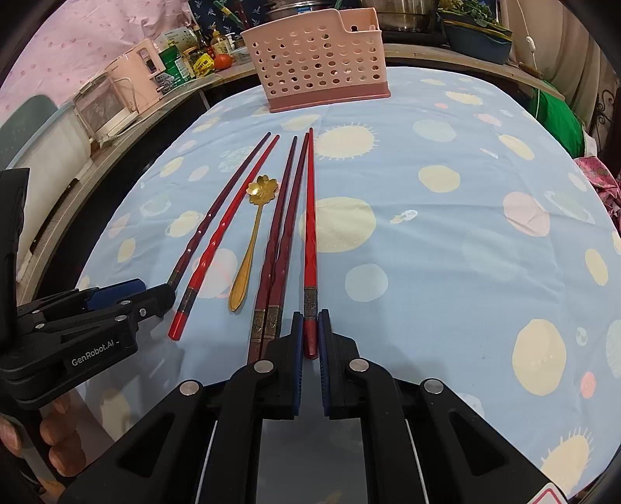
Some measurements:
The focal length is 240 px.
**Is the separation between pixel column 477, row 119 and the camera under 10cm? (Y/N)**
N

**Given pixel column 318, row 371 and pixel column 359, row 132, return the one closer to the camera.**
pixel column 318, row 371

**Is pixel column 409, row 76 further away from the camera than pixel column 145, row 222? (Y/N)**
Y

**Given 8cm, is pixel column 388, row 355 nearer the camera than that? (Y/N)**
N

